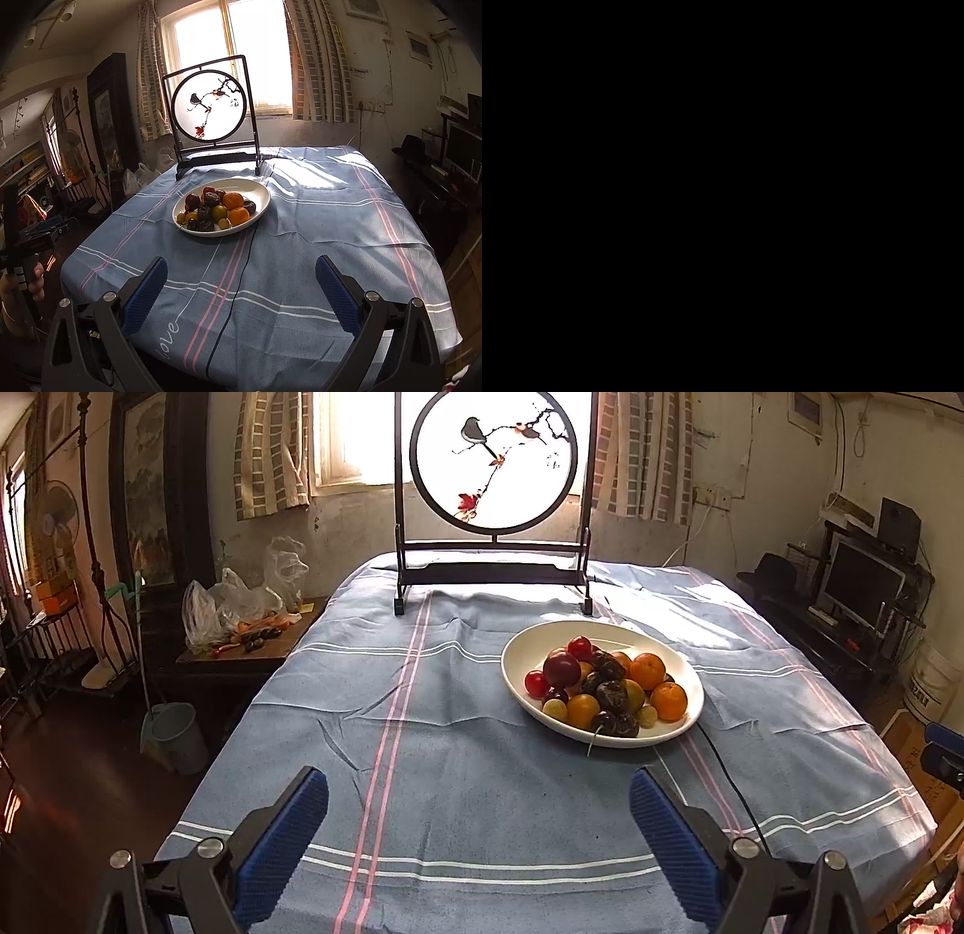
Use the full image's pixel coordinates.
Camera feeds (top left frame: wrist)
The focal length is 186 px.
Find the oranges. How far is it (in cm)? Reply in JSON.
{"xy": [239, 215], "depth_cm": 39.8}
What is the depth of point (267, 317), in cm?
22.1
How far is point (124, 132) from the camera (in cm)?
142.3
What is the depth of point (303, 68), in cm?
86.9
